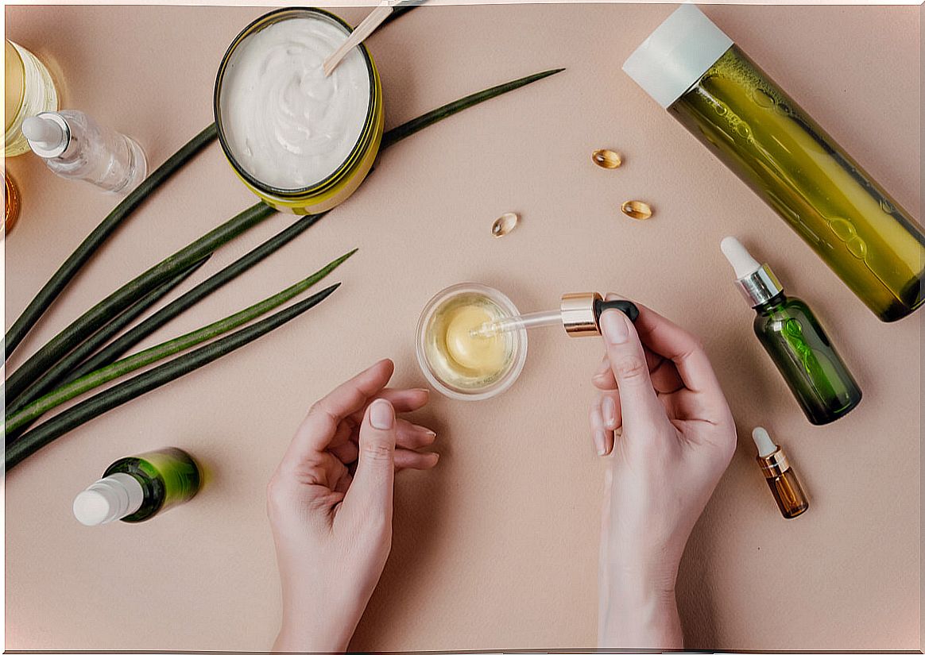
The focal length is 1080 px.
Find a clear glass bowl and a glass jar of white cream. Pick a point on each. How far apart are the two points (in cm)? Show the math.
Clear glass bowl: pixel (435, 345), depth ≈ 52.7 cm
Glass jar of white cream: pixel (299, 111), depth ≈ 50.0 cm
Gap across the image ≈ 12.6 cm
Depth gap = 52.7 - 50.0 = 2.7 cm
Total distance = √(gap across the image² + depth gap²) = √(12.6² + 2.7²) = 12.9 cm
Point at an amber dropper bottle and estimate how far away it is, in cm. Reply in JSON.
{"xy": [779, 475], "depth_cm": 50.9}
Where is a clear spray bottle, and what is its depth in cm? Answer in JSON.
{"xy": [86, 150], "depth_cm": 50.7}
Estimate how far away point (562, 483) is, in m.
0.525
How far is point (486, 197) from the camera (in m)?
0.535
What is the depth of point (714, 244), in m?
0.529
